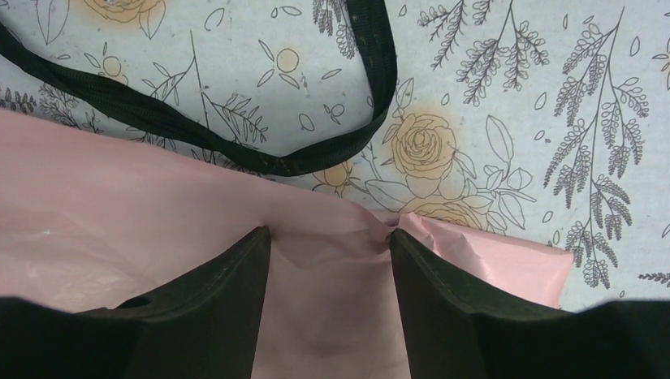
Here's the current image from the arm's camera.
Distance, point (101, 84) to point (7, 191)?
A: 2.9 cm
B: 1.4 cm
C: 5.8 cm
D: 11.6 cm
C: 5.8 cm
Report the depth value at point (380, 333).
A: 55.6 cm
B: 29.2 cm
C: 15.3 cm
C: 15.3 cm
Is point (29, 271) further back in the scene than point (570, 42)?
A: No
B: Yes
B: Yes
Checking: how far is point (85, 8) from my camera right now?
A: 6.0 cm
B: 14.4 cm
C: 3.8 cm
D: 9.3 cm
B: 14.4 cm
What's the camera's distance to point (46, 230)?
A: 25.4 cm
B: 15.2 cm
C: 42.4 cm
B: 15.2 cm
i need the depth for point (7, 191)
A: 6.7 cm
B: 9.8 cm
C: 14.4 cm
C: 14.4 cm
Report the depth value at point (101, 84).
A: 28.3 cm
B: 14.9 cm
B: 14.9 cm
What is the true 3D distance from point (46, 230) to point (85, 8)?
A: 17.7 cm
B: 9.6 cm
B: 9.6 cm
